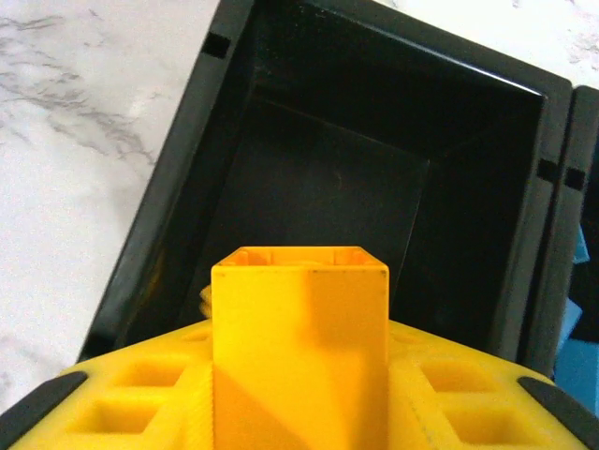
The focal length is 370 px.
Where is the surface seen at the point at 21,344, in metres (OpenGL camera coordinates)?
(-0.123, -0.054, -0.161)

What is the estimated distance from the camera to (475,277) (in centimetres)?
12.7

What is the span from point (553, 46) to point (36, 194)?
0.972 ft

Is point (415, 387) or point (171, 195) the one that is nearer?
point (415, 387)

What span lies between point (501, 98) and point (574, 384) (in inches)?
4.94

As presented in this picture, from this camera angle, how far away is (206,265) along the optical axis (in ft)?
0.568

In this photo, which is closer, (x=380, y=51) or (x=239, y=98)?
(x=380, y=51)

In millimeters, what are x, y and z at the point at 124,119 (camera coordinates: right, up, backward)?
(-86, 51, -179)

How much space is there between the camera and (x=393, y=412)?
68 millimetres

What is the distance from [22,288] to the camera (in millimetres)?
164

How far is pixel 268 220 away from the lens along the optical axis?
0.181 meters

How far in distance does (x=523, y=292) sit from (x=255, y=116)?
13.8 centimetres

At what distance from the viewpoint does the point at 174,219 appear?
105mm

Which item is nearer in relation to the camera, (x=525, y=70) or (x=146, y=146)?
(x=525, y=70)

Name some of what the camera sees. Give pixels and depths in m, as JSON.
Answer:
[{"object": "yellow brick", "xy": [299, 319], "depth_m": 0.067}]

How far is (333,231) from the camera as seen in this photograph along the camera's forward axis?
7.27 inches

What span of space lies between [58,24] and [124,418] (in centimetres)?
19.8

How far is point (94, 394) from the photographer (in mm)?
59
